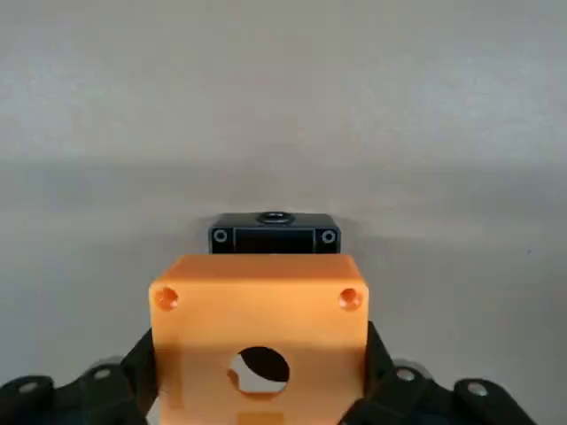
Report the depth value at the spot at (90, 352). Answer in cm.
Approximately 23.0 cm.
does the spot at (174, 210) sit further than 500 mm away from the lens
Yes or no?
no
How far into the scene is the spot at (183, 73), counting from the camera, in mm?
Depth: 194 mm.
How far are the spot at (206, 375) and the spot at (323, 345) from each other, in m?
The distance is about 0.043 m.
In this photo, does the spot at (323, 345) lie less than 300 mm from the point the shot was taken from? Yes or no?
yes
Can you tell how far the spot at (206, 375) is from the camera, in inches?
Maybe 4.8 in.
